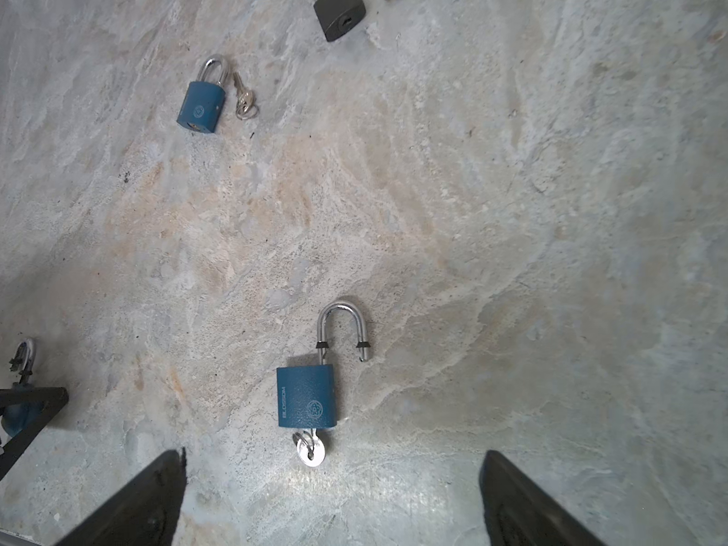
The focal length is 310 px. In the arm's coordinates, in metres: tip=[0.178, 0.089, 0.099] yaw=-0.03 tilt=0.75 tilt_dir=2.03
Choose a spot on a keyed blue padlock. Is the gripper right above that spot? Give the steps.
Keyed blue padlock: pixel (305, 383)
Spot straight below the gripper: (385, 413)
Error right in the picture ≈ -0.046 m
Error up in the picture ≈ 0.016 m
Picture right, in the arm's axes = (cos(yaw), sin(yaw)) = (cos(-0.03), sin(-0.03)) = (1.000, -0.030)
Picture up, in the arm's axes = (-sin(yaw), cos(yaw)) = (0.030, 1.000)
Move = error right × picture right + error up × picture up = -0.046 × (1.000, -0.030) + 0.016 × (0.030, 1.000) = (-0.046, 0.017) m
New position = tip + move = (0.178, 0.089) + (-0.046, 0.017) = (0.132, 0.106) m
Length of the move = √((-0.046)² + 0.017²) = 0.049 m
Lined up (within 0.02 m)? 0.049 ≥ 0.02, so no
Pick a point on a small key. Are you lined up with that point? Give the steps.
Small key: pixel (247, 110)
Spot straight below the gripper: (385, 413)
Error right in the picture ≈ -0.104 m
Error up in the picture ≈ 0.217 m
Picture right, in the arm's axes = (cos(yaw), sin(yaw)) = (cos(-0.03), sin(-0.03)) = (1.000, -0.030)
Picture up, in the arm's axes = (-sin(yaw), cos(yaw)) = (0.030, 1.000)
Move = error right × picture right + error up × picture up = -0.104 × (1.000, -0.030) + 0.217 × (0.030, 1.000) = (-0.097, 0.220) m
New position = tip + move = (0.178, 0.089) + (-0.097, 0.220) = (0.081, 0.309) m
Length of the move = √((-0.097)² + 0.220²) = 0.240 m
Lined up (within 0.02 m)? 0.240 ≥ 0.02, so no
